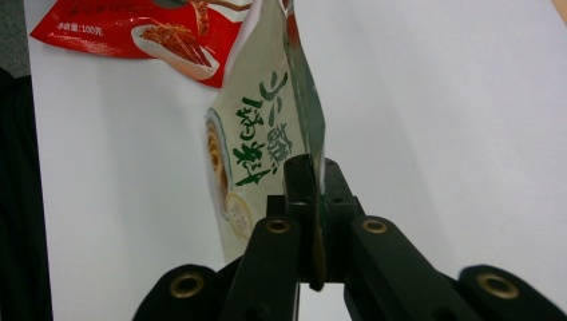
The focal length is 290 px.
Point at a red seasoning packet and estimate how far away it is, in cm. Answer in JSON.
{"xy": [179, 31], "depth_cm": 22.5}
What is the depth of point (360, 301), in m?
0.066
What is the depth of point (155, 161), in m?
0.222
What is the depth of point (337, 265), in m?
0.077
